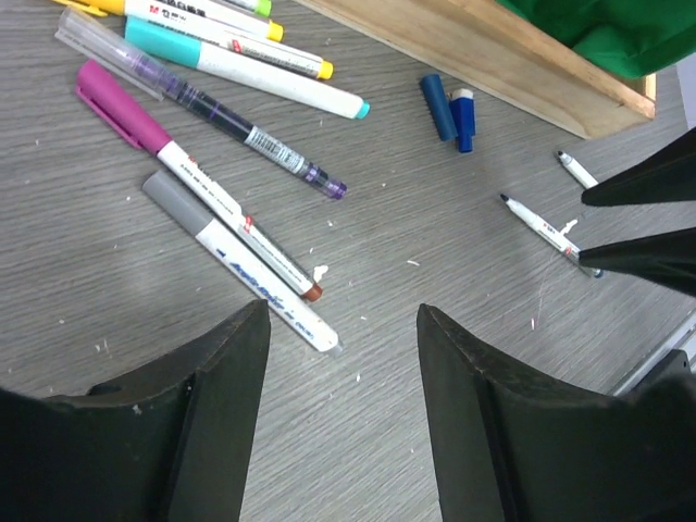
### Sideways distance, fingertips to the small dark blue pen cap at 431,84?
Looks like 53 millimetres to the right.

### Sideways distance, fingertips to the purple cap at 100,91?
Looks like 98 millimetres to the left.

### Sideways distance, fingertips to the teal cap at 168,44?
Looks like 77 millimetres to the left.

### Sideways distance, fingertips to the yellow cap at 274,27?
Looks like 35 millimetres to the left.

